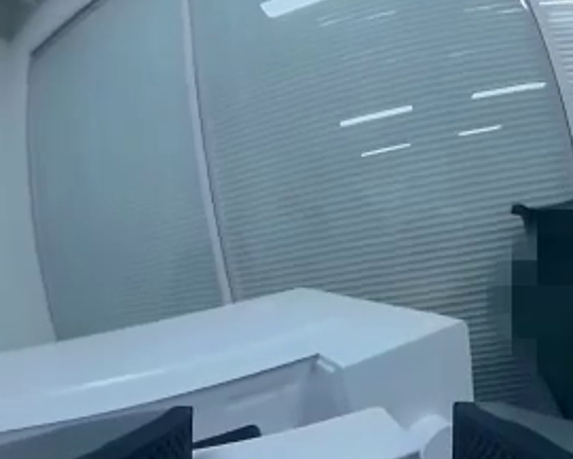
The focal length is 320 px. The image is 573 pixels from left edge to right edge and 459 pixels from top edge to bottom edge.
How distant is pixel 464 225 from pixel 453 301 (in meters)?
0.21

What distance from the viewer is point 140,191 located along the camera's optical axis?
1.12 m

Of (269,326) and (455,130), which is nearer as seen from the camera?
(269,326)

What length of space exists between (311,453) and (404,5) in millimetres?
1069

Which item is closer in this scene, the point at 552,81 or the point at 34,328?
the point at 552,81

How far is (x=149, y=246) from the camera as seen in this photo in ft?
3.66

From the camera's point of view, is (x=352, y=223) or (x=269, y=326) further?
(x=352, y=223)

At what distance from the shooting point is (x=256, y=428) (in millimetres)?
162

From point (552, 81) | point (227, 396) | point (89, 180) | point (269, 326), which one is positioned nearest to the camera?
point (227, 396)

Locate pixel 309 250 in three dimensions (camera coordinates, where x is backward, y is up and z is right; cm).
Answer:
(-91.2, -6.0, 6.6)

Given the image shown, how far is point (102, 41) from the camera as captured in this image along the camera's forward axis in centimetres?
121.8

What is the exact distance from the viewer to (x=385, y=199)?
2.728 feet

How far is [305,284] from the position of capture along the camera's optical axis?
919 millimetres

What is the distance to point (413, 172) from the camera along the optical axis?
803 mm

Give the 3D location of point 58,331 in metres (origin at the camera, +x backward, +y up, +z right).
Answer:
(-1.352, -0.465, -1.106)

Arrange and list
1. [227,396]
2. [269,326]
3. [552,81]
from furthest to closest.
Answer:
1. [552,81]
2. [269,326]
3. [227,396]

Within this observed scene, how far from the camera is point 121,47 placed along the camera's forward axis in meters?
1.17

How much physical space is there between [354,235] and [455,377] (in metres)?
0.71

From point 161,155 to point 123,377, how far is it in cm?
102.0

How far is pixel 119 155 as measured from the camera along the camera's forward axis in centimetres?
116.2

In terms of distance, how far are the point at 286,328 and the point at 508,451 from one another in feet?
0.63

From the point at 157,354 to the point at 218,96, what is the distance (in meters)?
0.95

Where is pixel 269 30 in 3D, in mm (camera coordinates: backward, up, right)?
(-944, 634, -66)
